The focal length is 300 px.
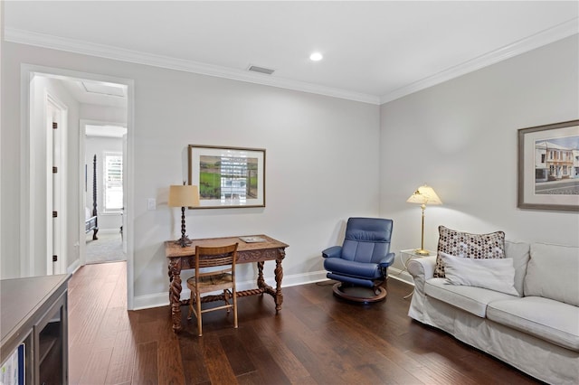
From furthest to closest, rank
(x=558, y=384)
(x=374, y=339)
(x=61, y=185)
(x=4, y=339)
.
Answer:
1. (x=61, y=185)
2. (x=374, y=339)
3. (x=558, y=384)
4. (x=4, y=339)

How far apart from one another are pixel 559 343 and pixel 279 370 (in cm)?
190

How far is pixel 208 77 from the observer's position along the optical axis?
12.0 feet

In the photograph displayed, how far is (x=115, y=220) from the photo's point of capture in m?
8.38

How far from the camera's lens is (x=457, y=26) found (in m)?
2.71

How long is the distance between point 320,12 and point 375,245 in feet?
9.25

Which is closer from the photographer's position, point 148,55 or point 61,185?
point 148,55

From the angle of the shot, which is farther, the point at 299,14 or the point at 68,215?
the point at 68,215

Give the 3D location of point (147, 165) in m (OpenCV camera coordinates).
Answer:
(-1.59, -0.30, 3.38)

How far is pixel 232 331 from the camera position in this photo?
9.40 feet

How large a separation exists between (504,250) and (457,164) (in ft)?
3.88

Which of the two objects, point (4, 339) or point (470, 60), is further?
point (470, 60)

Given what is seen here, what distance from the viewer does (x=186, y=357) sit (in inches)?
95.7

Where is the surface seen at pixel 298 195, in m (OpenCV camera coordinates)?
(0.13, 0.04, 4.24)

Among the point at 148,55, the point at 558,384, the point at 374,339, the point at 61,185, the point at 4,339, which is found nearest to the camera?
the point at 4,339

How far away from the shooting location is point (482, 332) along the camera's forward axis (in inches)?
97.7

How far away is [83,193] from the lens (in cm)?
507

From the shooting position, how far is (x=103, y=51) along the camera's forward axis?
10.3 feet

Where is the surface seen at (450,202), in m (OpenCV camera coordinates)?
(1.98, 0.13, 3.73)

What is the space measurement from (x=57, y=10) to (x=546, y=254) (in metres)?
4.60

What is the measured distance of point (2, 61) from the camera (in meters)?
2.81

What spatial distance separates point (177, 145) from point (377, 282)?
2851 mm

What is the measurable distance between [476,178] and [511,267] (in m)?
1.11
